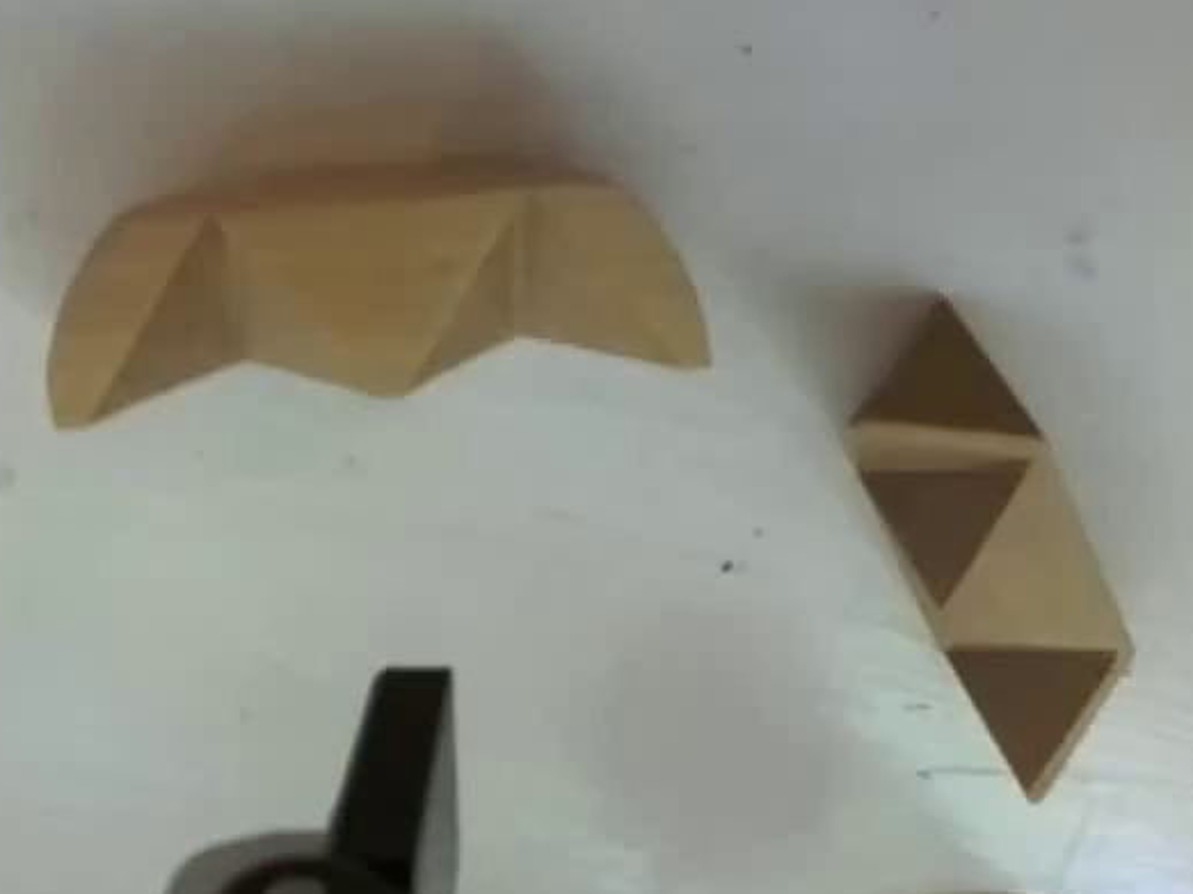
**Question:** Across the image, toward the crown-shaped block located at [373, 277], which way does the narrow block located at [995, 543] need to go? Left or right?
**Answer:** left

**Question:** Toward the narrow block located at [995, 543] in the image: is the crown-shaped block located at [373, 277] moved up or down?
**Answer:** down

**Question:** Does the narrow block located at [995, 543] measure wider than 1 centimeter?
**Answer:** Yes.

